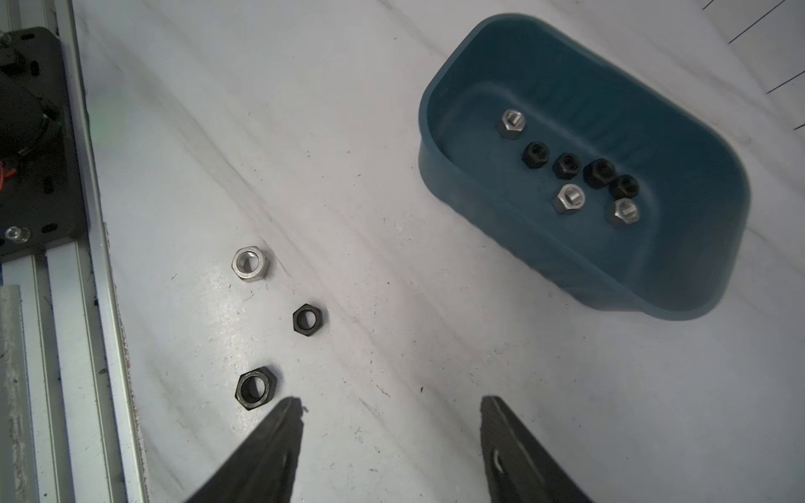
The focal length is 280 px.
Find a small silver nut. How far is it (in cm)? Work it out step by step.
Pixel: (250, 263)
Edge pixels: (245, 247), (255, 280)
Apparent size = sqrt((255 - 245)^2 + (280 - 247)^2) = 34 px
Actual size ≈ 2.6 cm
Distance from the camera = focal length * actual size / apparent size = 280 * 2.6 / 34 = 21.4 cm
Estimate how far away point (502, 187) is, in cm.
27.2
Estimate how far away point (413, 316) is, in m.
0.232
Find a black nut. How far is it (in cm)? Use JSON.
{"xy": [250, 395], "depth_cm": 20.4}
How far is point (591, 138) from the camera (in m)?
0.285
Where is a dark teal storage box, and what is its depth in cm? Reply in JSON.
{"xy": [655, 268], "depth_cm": 25.3}
